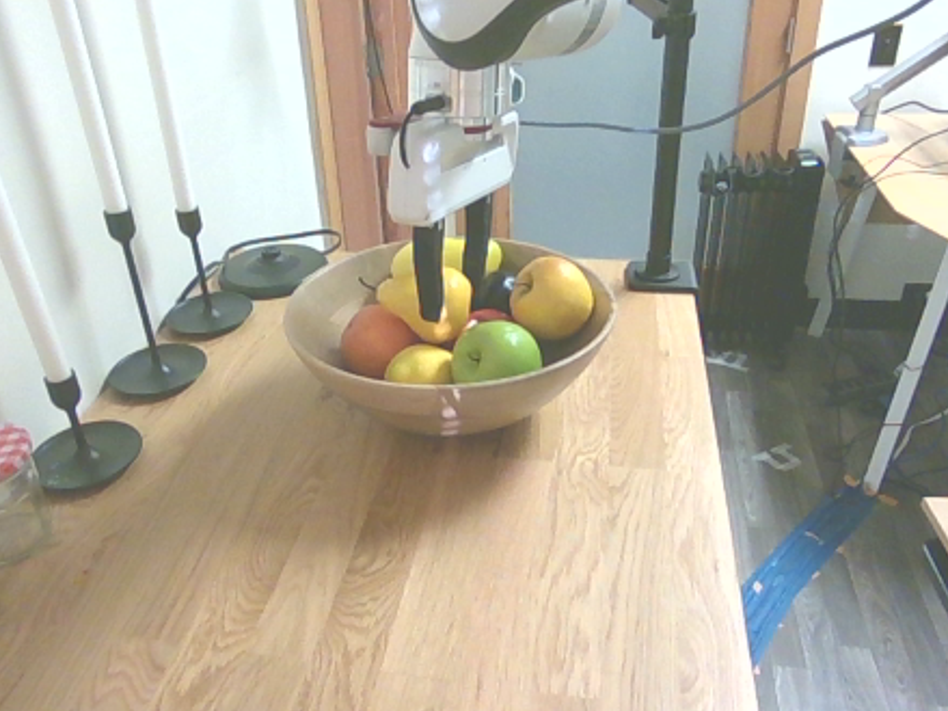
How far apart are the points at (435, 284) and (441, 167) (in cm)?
10.6
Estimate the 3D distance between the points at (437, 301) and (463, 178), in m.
0.110
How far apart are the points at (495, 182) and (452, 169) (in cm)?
10.2
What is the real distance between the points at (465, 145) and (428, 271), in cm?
11.1
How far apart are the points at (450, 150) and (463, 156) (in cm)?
2.8
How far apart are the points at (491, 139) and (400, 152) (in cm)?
14.6
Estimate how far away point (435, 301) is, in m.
0.756
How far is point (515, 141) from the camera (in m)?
0.815
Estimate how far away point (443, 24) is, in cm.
56.7
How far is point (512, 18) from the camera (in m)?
0.546
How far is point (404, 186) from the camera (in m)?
0.674
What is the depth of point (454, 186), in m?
0.717
